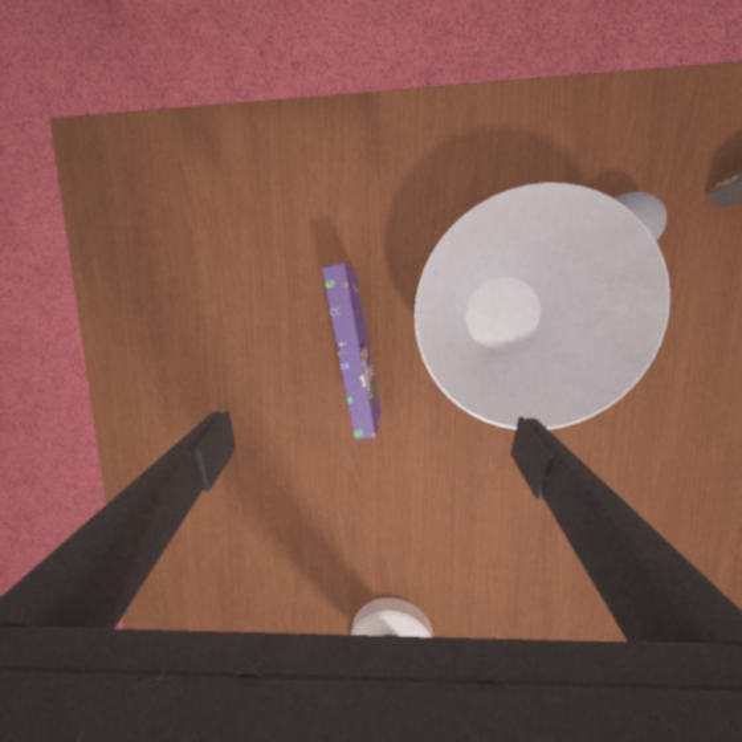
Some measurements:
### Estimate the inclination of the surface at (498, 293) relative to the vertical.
90 degrees.

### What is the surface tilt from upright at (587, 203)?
28 degrees.

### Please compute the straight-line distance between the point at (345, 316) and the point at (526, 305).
17.0 centimetres.

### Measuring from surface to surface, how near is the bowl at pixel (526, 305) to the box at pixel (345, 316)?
5.0 centimetres.

